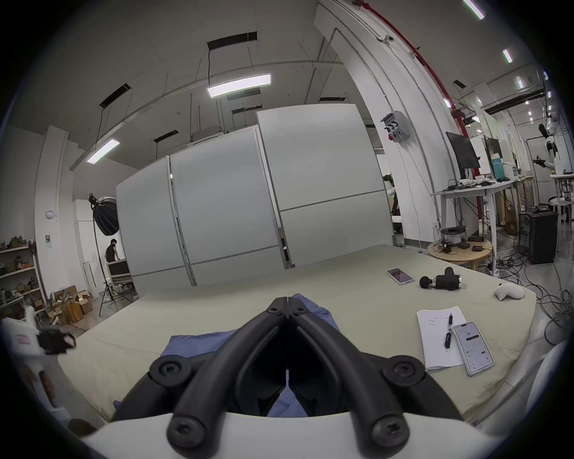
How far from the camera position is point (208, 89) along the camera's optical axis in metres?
2.21

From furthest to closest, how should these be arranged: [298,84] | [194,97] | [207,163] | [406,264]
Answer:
[298,84]
[194,97]
[207,163]
[406,264]

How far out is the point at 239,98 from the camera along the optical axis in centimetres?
494.5

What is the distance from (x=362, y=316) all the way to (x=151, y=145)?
9015 mm

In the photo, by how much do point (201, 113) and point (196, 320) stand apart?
7110 millimetres

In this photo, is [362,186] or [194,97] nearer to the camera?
[362,186]

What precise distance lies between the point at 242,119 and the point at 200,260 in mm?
7130

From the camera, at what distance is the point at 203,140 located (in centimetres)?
377.8

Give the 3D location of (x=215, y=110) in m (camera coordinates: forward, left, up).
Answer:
(5.104, 2.740, 4.601)

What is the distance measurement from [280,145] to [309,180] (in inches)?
17.56

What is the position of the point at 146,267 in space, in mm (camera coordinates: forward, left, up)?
(1522, 1647, -434)

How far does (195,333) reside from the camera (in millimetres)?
539

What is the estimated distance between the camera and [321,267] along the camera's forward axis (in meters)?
1.07

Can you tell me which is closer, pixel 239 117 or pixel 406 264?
pixel 406 264

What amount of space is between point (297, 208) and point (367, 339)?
4.353 ft

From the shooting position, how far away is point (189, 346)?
45.3 cm

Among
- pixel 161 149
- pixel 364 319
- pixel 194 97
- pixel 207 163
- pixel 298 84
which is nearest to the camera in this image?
pixel 364 319

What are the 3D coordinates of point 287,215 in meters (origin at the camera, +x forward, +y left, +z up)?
(1.587, -0.006, 0.135)

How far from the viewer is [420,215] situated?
184.4 centimetres

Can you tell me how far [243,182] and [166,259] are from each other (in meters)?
1.18

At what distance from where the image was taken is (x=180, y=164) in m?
1.50

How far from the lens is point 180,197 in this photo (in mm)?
1523
